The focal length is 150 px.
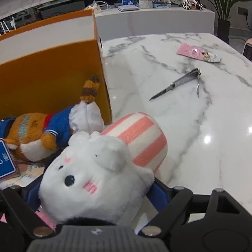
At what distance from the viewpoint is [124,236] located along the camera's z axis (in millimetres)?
50

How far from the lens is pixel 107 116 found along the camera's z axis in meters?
0.19

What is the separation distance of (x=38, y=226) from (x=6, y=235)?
16 mm

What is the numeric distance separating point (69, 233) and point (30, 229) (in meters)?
0.02

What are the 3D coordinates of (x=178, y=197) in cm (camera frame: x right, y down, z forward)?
(3.4, 4.3, 8.4)

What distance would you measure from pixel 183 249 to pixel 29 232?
0.06 metres

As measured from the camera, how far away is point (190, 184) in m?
0.14

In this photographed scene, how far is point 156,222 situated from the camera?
60 mm

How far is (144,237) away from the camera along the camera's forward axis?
0.05m

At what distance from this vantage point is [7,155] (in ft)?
0.41

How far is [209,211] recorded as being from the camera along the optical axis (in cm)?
6.7

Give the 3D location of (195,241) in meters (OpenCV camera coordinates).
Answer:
(0.032, 0.046, 0.045)

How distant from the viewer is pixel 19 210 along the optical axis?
0.06 meters

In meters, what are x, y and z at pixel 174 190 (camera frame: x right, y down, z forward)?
(0.035, 0.044, 0.096)

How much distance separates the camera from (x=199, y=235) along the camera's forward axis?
0.05m
